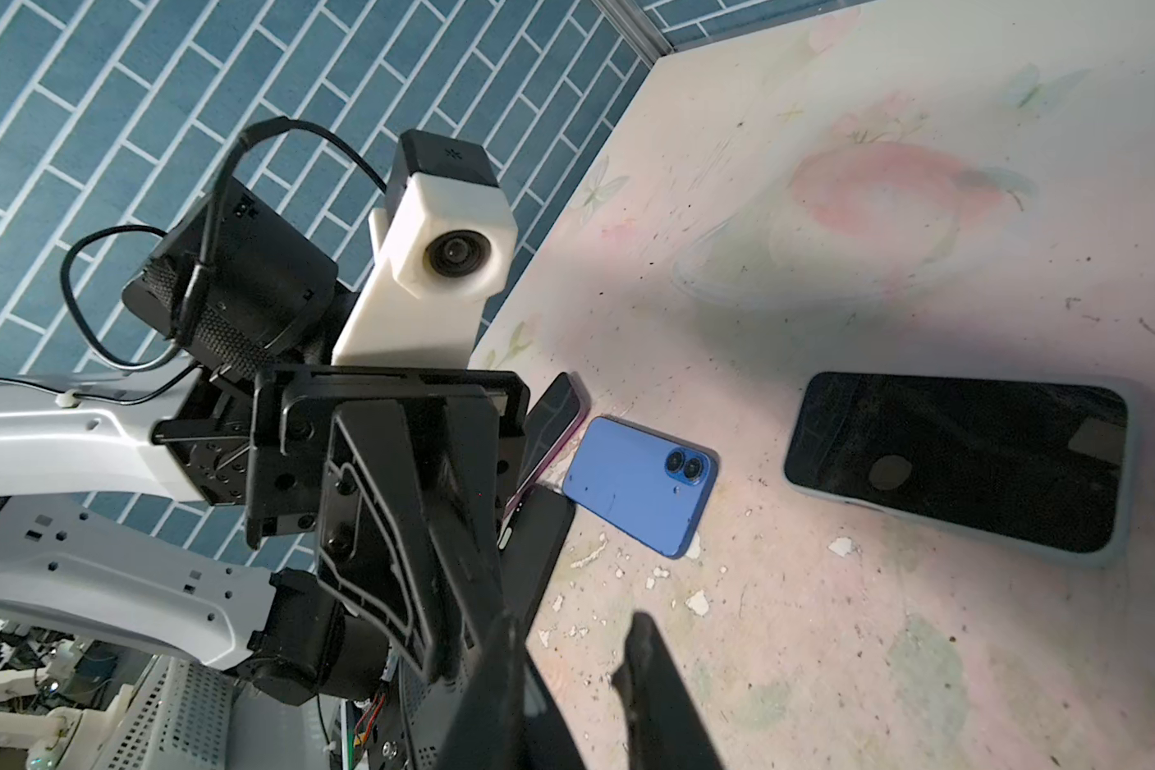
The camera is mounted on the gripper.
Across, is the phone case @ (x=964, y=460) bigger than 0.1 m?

No.

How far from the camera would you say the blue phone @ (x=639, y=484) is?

Roughly 42.0 cm from the viewpoint.

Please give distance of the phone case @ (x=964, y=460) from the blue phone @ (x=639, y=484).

Close to 21.1 cm.

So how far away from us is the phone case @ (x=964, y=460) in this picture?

26.7 cm.

